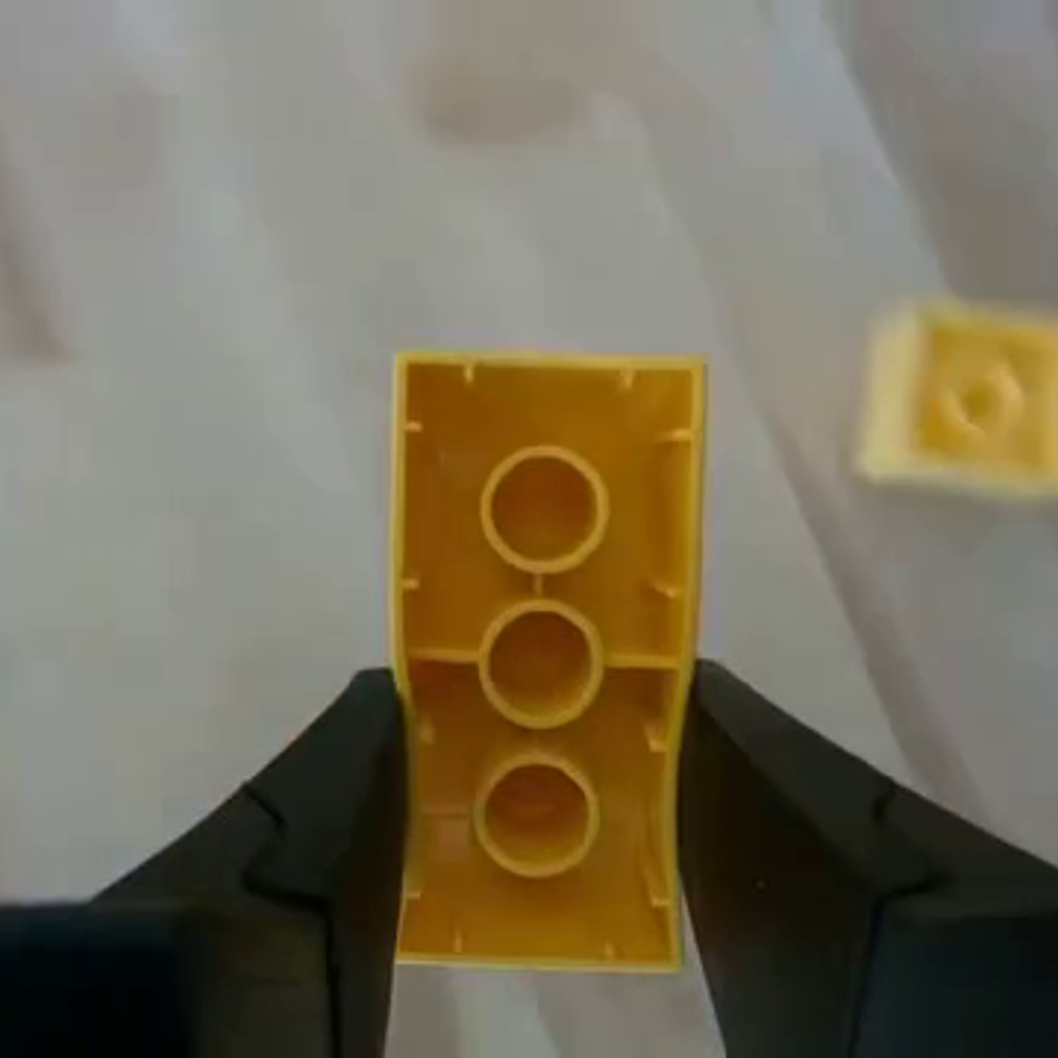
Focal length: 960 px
**Question:** Looking at the yellow oblong block, how wide is it (cm)?
**Answer:** 3.1 cm

**Question:** Tell me how long the yellow oblong block is, end to end. (Unit: cm)
**Answer:** 6.4 cm

